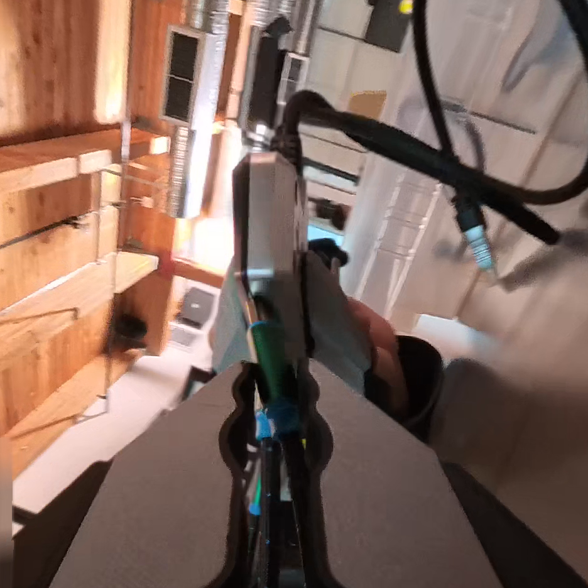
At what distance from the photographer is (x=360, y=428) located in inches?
4.00

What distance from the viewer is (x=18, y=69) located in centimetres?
379.4

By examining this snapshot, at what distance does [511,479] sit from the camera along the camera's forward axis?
0.624ft

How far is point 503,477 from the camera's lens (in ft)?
0.645

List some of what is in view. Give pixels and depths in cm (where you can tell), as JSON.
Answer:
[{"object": "loose connector", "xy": [473, 232], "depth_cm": 27.9}, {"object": "black cable", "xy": [522, 70]}, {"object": "switch", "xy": [271, 226], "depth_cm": 16.0}]

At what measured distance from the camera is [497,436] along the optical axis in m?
0.222

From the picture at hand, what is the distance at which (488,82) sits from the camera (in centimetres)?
34.9

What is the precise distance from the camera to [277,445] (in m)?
0.134

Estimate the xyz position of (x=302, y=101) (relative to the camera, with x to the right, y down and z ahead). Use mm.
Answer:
(3, -66, 210)

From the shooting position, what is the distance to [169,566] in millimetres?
66
